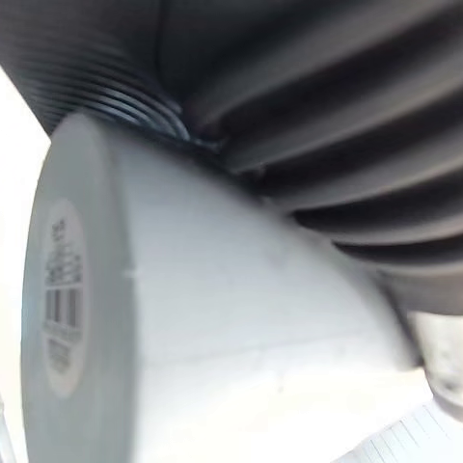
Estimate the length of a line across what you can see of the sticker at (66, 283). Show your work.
Real size ≈ 4.7 cm
Opposite edges: (66, 200), (66, 396)
Size in the image = 396 − 200 = 196 px
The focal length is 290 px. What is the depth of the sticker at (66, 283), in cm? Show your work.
Distance = focal length × real size / size in the image = 290 × 4.7 / 196 = 7.0 cm
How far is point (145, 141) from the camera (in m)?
0.064
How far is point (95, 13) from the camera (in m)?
0.053
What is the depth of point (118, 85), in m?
0.067
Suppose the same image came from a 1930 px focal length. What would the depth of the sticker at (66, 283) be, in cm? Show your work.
Distance = focal length × real size / size in the image = 1930 × 4.7 / 196 = 46.3 cm
